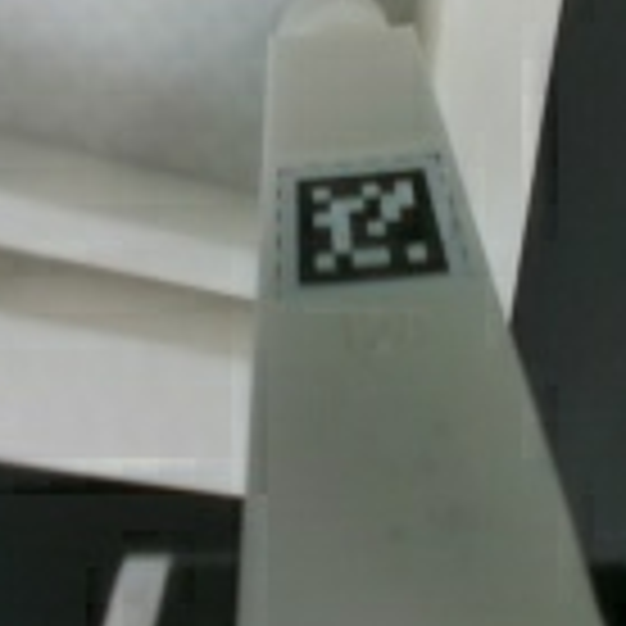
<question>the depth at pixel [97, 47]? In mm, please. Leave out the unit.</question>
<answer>178</answer>
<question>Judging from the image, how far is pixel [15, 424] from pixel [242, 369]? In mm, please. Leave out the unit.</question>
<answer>51</answer>
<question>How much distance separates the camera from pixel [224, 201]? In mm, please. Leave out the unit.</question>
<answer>180</answer>
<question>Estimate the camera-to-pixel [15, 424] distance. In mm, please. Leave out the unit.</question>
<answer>166</answer>
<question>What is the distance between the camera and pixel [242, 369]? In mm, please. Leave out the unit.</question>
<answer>168</answer>
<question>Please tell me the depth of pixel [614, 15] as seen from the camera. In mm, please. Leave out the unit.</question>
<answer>190</answer>
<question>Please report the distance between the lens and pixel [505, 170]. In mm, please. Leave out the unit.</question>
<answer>166</answer>
